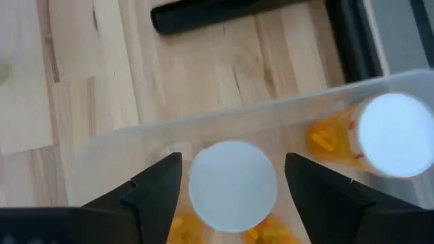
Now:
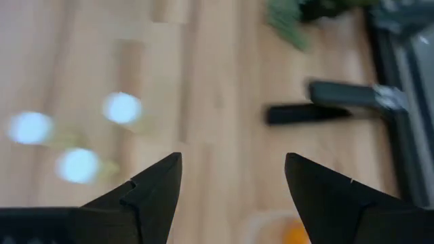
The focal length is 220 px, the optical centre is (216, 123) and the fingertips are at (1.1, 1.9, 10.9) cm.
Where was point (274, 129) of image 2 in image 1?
[173, 39]
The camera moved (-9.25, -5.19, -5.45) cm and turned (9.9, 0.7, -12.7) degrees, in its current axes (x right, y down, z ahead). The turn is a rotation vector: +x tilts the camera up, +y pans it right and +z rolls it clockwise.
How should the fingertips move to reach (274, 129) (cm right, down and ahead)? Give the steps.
In image 1: (173, 39)
Lens distortion: small
Without the rotation = (173, 39) rotated by (-9.9, -0.7, 12.7) degrees = (187, 73)
Shift in x = 187 - 274 = -87 px
Pixels from centre = 187 - 216 = -29 px
Depth = (focal length * move right - pixels from centre * move ahead) / shift = (220 * (-9.25) - (-29) * (-5.45)) / (-87) = (-2035 - 158.05) / (-87) = -2193.05 / (-87) = 25.2 cm
Right of the camera = (x - centre x) * depth / focal length = (274 - 216) * 25.2 / 220 = 6.6 cm
Down from the camera = (y - centre y) * depth / focal length = (129 - 123) * 25.2 / 220 = 0.7 cm
Offset = (right, down, depth) - fingertips = (6.6, 0.7, 25.2) - (1.1, 1.9, 10.9) = (5.5, -1.2, 14.3) cm
Between the fingers? no
